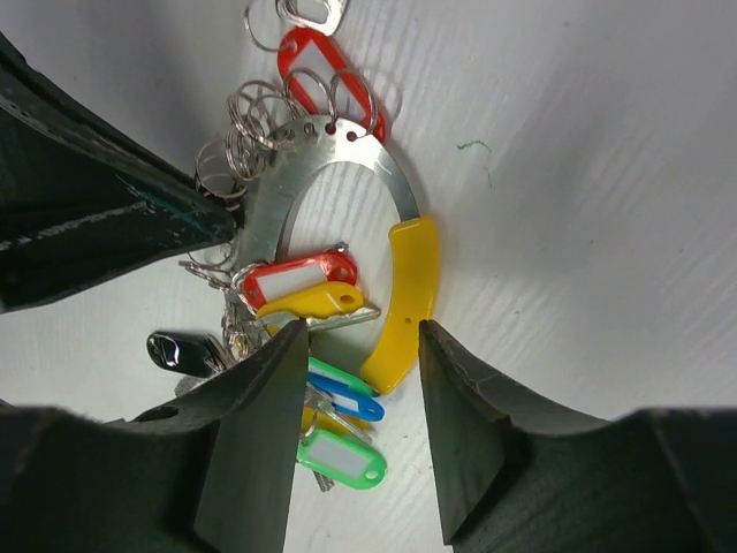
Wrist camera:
Between the red tag at [301, 35] and the yellow handle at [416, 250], which sits farther from the robot's fingertips? Answer: red tag
Straight-line distance from the fingertips of the gripper to the green tag at [347, 460]: at most 5 cm? Answer: No.
